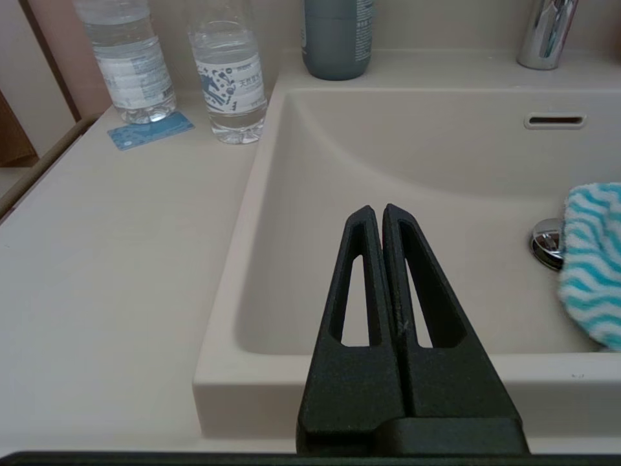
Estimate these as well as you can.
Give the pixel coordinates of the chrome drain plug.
<545, 239>
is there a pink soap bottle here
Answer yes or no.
No
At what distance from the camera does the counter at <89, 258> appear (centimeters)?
33.6
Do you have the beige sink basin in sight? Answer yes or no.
Yes
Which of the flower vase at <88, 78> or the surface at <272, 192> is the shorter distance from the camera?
No flower vase visible
